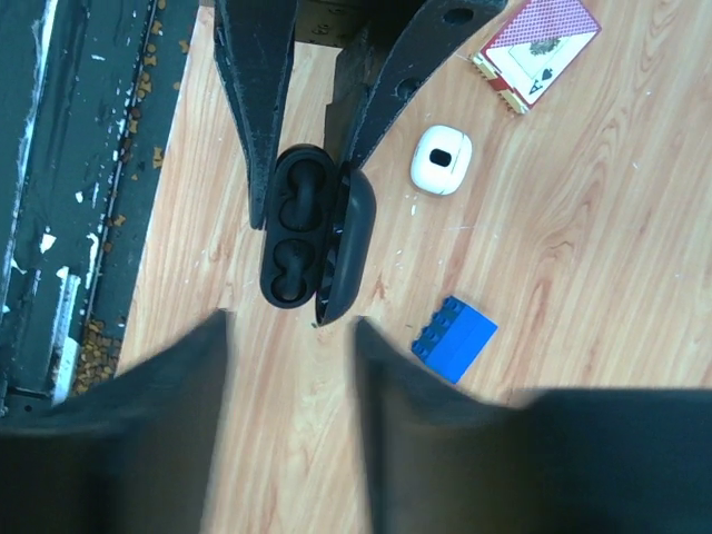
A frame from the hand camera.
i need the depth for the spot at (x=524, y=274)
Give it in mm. 463
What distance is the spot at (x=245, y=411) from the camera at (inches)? 16.5
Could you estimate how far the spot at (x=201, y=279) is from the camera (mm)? 387
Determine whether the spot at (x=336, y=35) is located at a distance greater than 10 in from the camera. No
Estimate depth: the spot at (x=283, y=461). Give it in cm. 44.0
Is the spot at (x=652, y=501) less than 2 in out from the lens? Yes
